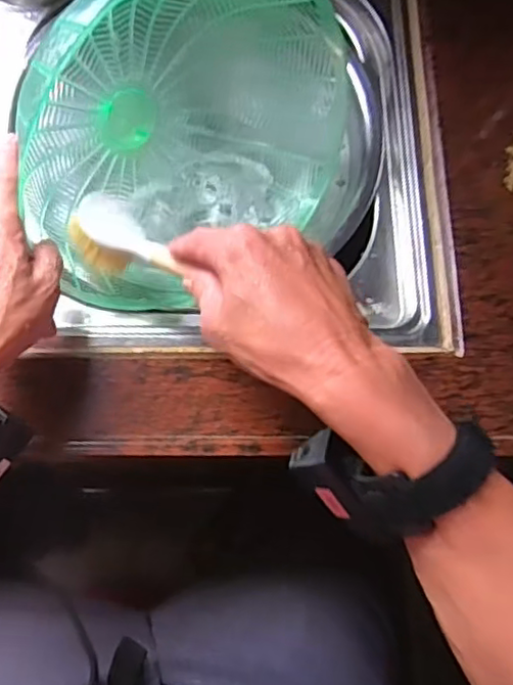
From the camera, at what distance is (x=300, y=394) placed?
1.121 feet

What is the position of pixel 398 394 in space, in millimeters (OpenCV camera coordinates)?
(69, 27, 334)

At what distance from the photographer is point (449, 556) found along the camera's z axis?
1.086 feet

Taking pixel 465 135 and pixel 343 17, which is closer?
pixel 465 135

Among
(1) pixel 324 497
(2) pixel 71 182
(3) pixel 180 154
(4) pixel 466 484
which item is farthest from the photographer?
(3) pixel 180 154

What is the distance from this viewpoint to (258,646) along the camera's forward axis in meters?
0.548

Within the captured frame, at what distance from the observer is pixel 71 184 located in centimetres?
53.5

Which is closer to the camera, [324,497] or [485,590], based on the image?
[485,590]

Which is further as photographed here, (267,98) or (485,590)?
(267,98)

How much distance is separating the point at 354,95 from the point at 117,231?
0.876ft

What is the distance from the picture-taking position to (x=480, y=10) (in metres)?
0.615

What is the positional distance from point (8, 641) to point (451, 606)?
403mm

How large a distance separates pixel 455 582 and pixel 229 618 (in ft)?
0.958

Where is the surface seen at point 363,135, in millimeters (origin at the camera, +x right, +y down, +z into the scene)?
(89, -178, 602)

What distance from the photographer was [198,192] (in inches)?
23.15

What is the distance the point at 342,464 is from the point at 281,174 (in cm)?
30.6

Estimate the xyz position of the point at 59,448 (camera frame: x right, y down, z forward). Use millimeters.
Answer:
(-143, 78, 454)

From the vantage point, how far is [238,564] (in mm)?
1050

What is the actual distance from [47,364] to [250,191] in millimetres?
241

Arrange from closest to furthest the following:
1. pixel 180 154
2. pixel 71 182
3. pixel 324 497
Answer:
pixel 324 497, pixel 71 182, pixel 180 154

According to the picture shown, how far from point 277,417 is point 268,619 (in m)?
0.215

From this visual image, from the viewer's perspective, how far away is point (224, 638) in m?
0.549

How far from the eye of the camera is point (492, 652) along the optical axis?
0.330 metres
